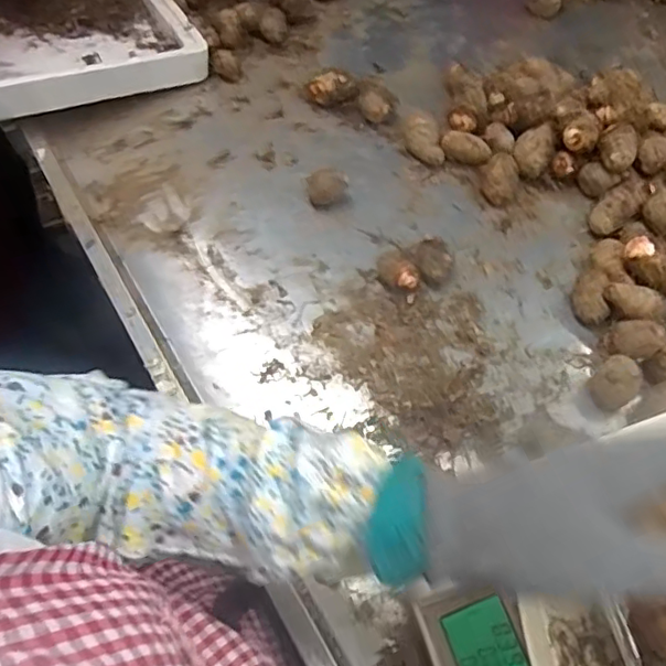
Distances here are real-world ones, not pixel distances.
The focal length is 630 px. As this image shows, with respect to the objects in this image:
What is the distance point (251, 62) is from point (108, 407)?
685 mm

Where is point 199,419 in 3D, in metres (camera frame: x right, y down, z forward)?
(-0.073, 0.047, 0.352)

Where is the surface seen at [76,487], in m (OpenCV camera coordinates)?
(-0.119, 0.072, 0.306)

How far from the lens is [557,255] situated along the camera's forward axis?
0.671 metres

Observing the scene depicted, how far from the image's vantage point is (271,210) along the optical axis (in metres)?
0.728

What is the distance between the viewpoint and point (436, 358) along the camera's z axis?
62.3 cm

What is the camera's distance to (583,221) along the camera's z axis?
69.0 centimetres

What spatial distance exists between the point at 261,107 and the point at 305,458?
63.6 cm

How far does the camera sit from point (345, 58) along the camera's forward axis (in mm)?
879

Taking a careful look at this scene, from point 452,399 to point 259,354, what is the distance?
0.197 metres

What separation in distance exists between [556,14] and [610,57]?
107 millimetres

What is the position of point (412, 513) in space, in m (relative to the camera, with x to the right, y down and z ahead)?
(0.036, 0.080, 0.281)

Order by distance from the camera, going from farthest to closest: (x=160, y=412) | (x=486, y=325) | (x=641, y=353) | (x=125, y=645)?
(x=486, y=325) → (x=641, y=353) → (x=160, y=412) → (x=125, y=645)

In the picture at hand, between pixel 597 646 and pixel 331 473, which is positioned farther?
pixel 597 646

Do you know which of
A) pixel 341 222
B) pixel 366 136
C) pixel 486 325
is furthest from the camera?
pixel 366 136

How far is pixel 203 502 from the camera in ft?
1.077

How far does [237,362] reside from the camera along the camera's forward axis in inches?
24.77

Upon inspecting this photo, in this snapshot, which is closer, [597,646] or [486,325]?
[597,646]

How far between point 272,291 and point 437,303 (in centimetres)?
17.4

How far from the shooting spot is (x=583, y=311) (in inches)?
24.16

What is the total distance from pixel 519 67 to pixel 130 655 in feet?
2.626

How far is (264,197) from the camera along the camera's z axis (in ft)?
2.431

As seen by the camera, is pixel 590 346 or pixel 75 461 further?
pixel 590 346
